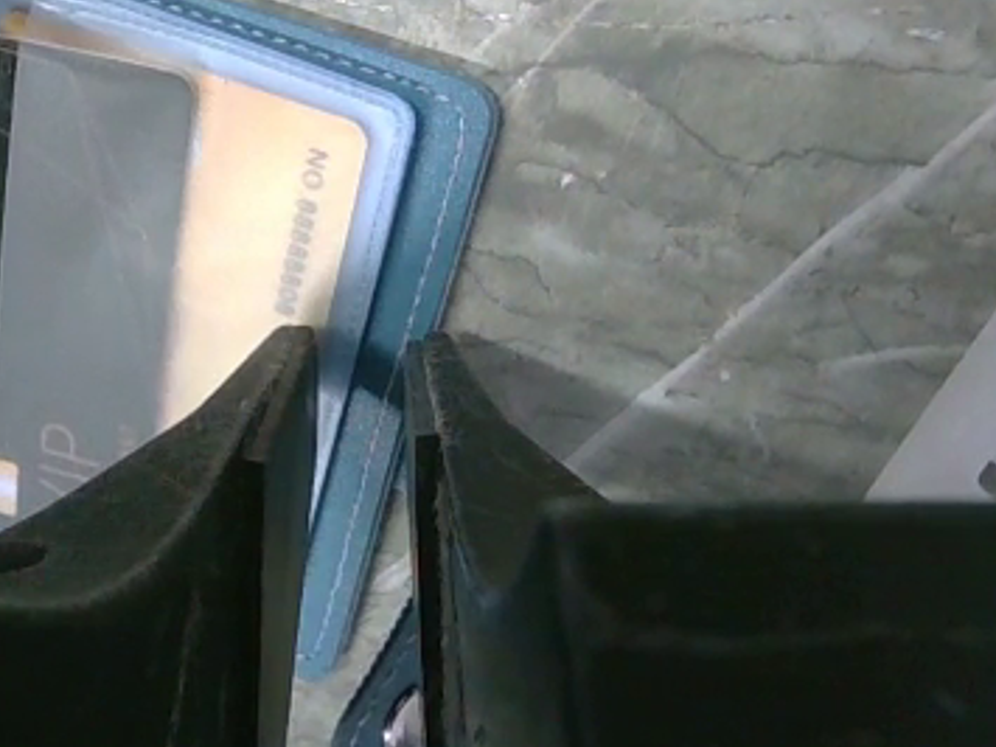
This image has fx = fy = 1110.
Seen from the wrist camera, is moving the dark VIP card near (35, 158) toward the blue card holder near (427, 116) a move to the right or to the left?
right
Which direction, right or left, would a robot push the orange-tan card near (279, 164) to get it to the dark VIP card near (35, 158)?
left
